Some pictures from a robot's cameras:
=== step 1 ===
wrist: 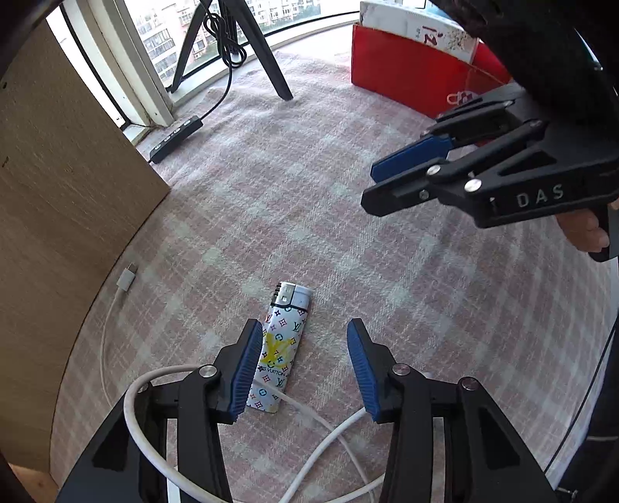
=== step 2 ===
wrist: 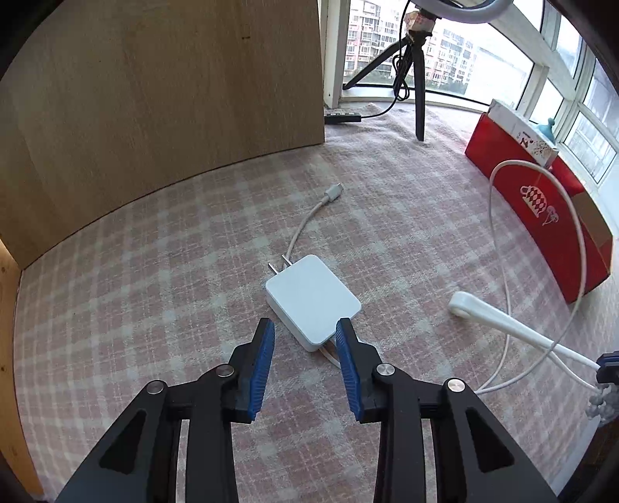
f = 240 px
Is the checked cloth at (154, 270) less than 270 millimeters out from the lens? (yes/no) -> Yes
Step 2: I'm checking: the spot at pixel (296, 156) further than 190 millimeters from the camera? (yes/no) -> Yes
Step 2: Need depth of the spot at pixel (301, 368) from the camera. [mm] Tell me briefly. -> The spot at pixel (301, 368) is at a depth of 153 millimeters.
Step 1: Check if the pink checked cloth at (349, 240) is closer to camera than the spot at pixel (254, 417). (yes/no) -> No
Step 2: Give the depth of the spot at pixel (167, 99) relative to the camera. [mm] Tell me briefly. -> Along the camera's viewing axis, the spot at pixel (167, 99) is 172 millimeters out.
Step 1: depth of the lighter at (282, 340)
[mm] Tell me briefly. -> The depth of the lighter at (282, 340) is 133 millimeters.
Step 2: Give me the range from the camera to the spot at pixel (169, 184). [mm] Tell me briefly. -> Seen from the camera, the spot at pixel (169, 184) lies at a depth of 243 millimeters.
